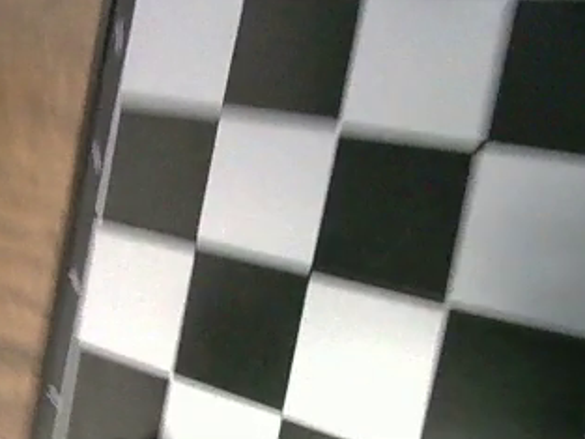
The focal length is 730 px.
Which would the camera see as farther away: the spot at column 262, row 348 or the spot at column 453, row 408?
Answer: The spot at column 262, row 348
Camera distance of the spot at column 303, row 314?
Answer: 162 mm
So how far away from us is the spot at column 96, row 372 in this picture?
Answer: 188 mm
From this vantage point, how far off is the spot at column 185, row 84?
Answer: 182 mm
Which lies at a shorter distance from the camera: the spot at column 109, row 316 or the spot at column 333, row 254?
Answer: The spot at column 333, row 254
